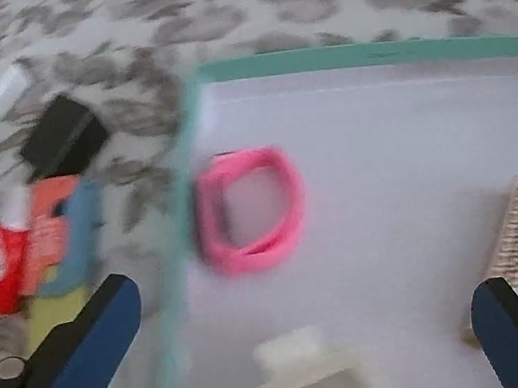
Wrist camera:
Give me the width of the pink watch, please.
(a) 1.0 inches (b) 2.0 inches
(b) 2.0 inches
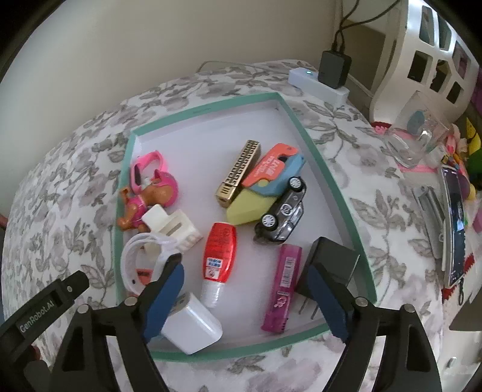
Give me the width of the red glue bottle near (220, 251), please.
1.0 inches.
